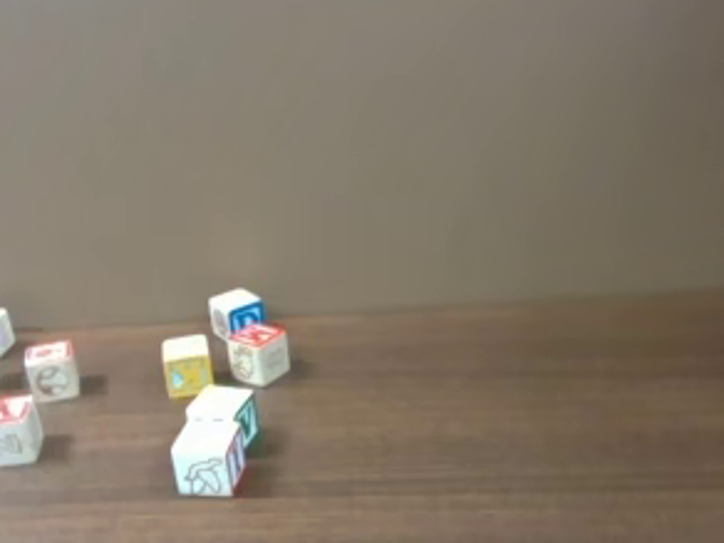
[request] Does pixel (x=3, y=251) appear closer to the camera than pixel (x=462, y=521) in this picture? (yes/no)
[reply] no
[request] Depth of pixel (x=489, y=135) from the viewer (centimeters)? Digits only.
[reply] 58.7
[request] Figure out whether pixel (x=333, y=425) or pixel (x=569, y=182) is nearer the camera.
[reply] pixel (x=333, y=425)
